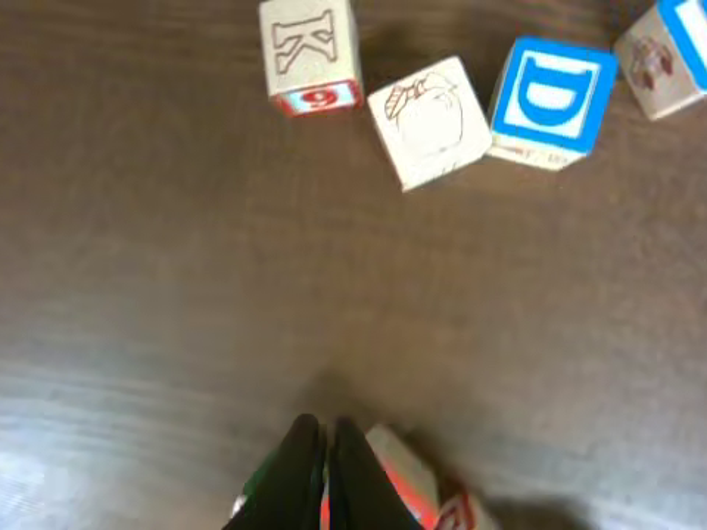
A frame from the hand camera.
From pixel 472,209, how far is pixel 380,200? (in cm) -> around 3.4 centimeters
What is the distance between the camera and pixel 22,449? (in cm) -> around 20.3 centimeters
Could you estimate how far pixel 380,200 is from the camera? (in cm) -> around 18.4 centimeters
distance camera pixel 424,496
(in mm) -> around 170 millimeters
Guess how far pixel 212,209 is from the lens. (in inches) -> around 7.5 inches
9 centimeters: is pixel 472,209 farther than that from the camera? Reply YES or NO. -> YES
